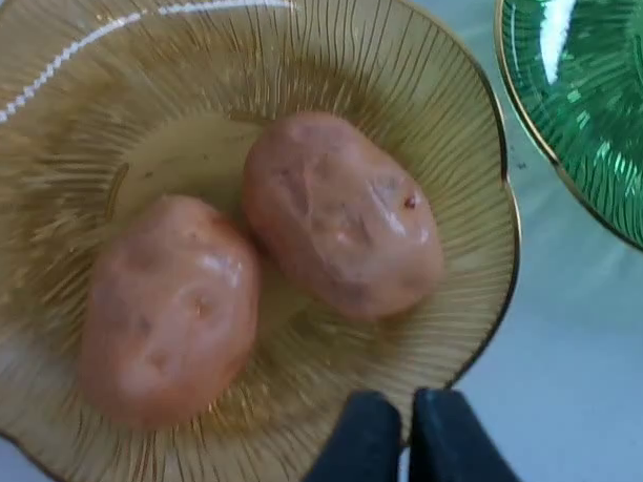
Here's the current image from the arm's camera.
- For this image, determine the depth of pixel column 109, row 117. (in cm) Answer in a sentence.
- The distance from the camera to pixel column 109, row 117 comes out to 40.4 cm.
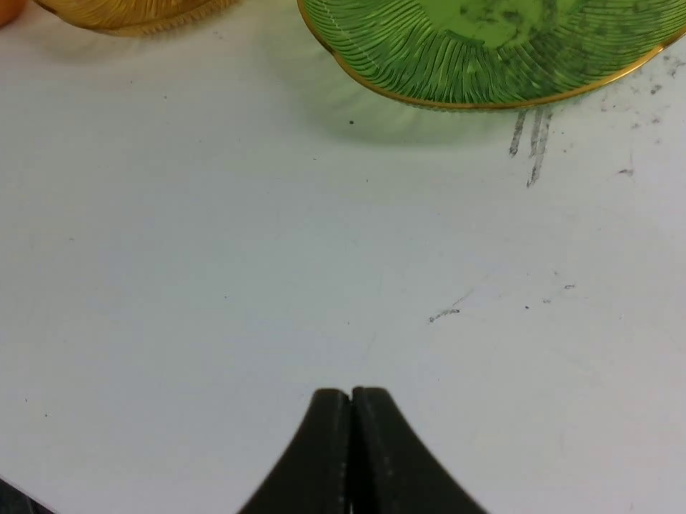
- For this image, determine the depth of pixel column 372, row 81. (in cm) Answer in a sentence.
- The distance from the camera to pixel column 372, row 81 comes out to 39.4 cm.
